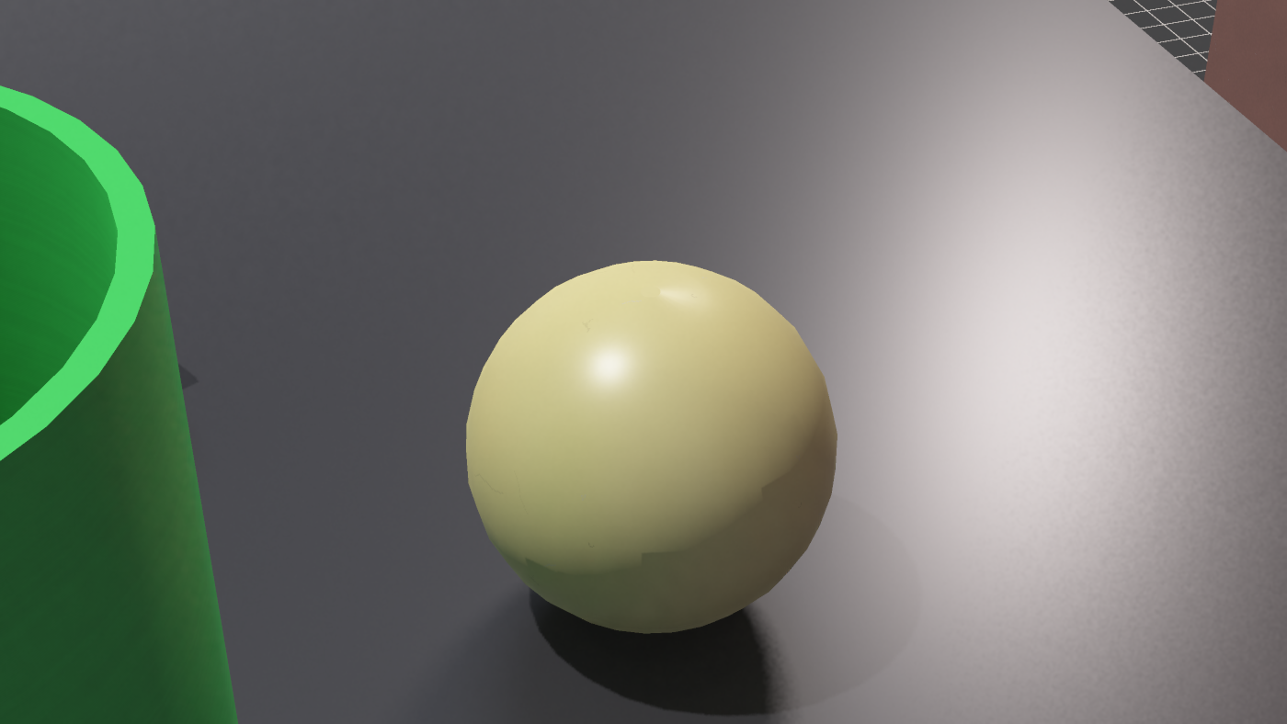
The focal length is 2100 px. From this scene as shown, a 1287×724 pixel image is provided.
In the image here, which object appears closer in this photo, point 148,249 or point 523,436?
point 148,249

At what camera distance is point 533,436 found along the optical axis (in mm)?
244

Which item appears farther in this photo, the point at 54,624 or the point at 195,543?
the point at 195,543

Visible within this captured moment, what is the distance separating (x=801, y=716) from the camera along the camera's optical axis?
0.257m

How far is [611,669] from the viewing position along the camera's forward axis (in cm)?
26.4

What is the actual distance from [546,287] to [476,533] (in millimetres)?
61

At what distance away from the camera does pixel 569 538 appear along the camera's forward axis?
0.244m

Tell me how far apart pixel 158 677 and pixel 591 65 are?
0.239 metres

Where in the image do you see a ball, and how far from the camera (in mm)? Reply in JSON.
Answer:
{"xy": [651, 446], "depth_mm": 240}

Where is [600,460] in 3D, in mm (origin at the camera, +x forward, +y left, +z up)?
(241, 5, -11)

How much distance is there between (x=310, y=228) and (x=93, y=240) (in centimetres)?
16.3

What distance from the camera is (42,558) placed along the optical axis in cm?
15.4

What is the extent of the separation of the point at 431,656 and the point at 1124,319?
12.6 centimetres

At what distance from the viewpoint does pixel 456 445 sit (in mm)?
302

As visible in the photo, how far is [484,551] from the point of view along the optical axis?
0.282 m

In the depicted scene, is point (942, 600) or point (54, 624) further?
point (942, 600)

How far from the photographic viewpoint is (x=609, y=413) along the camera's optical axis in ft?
0.790

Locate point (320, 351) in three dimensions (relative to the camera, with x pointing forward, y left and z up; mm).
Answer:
(321, 49, 2)
